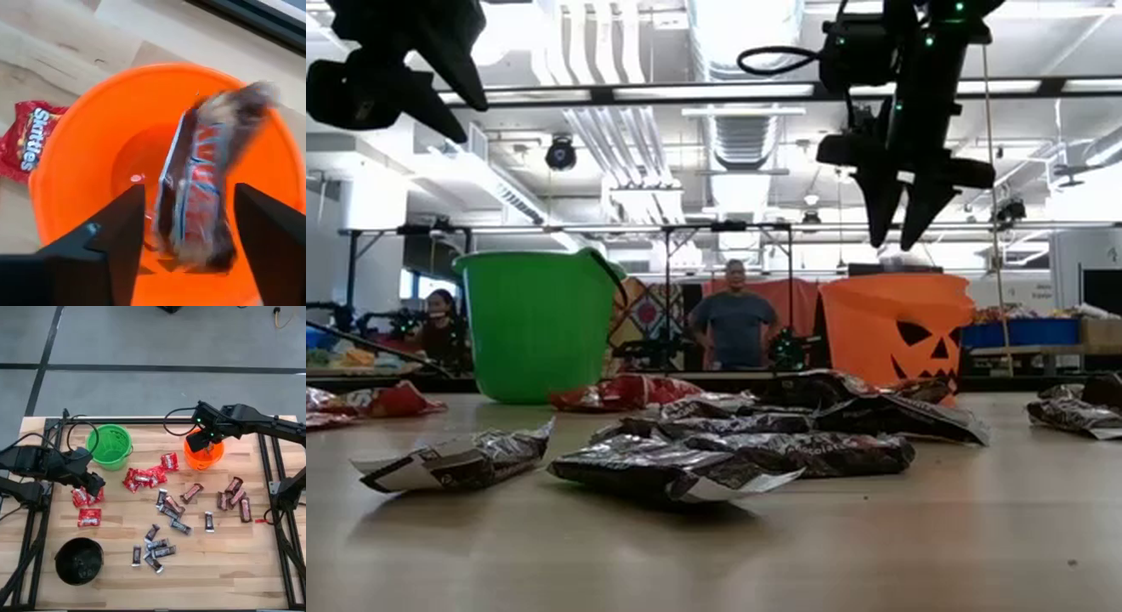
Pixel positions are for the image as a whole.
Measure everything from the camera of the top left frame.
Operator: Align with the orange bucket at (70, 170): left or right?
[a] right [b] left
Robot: b
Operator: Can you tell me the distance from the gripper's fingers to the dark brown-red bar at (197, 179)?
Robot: 0.4 inches
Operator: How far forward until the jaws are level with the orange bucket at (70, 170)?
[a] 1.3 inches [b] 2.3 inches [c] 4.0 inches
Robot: b
